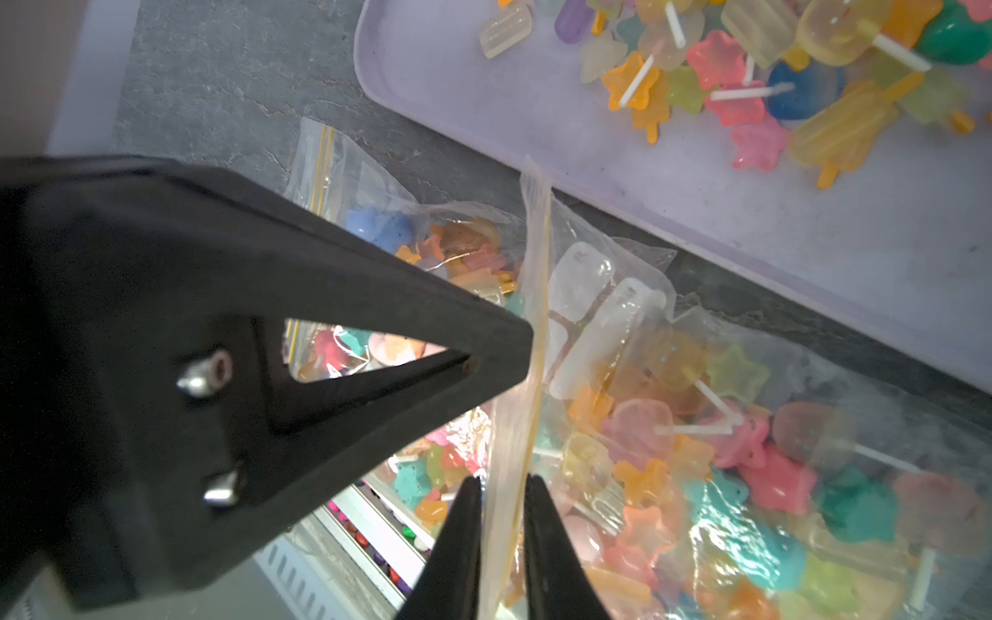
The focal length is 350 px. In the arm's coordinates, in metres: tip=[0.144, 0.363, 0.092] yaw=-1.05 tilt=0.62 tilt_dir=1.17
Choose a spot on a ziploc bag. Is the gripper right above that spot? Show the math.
Ziploc bag: pixel (463, 242)
Where the gripper would land: (506, 491)
Error right in the picture ≈ -0.049 m
Error up in the picture ≈ 0.081 m
Picture right, in the arm's axes = (cos(yaw), sin(yaw)) = (cos(-1.05), sin(-1.05)) = (0.498, -0.867)
Picture up, in the arm's axes = (-sin(yaw), cos(yaw)) = (0.867, 0.498)
Move = error right × picture right + error up × picture up = -0.049 × (0.498, -0.867) + 0.081 × (0.867, 0.498) = (0.046, 0.083) m
New position = tip + move = (0.144, 0.363) + (0.046, 0.083) = (0.190, 0.446) m
Length of the move = √(0.046² + 0.083²) = 0.095 m
Lined up (within 0.02 m)? 0.095 ≥ 0.02, so no
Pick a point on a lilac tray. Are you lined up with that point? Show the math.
Lilac tray: pixel (876, 250)
Where the gripper would land: (506, 491)
Error right in the picture ≈ 0.111 m
Error up in the picture ≈ 0.070 m
Picture right, in the arm's axes = (cos(yaw), sin(yaw)) = (cos(-1.05), sin(-1.05)) = (0.498, -0.867)
Picture up, in the arm's axes = (-sin(yaw), cos(yaw)) = (0.867, 0.498)
Move = error right × picture right + error up × picture up = 0.111 × (0.498, -0.867) + 0.070 × (0.867, 0.498) = (0.116, -0.061) m
New position = tip + move = (0.144, 0.363) + (0.116, -0.061) = (0.260, 0.302) m
Length of the move = √(0.116² + (-0.061)²) = 0.131 m
Lined up (within 0.02 m)? 0.131 ≥ 0.02, so no
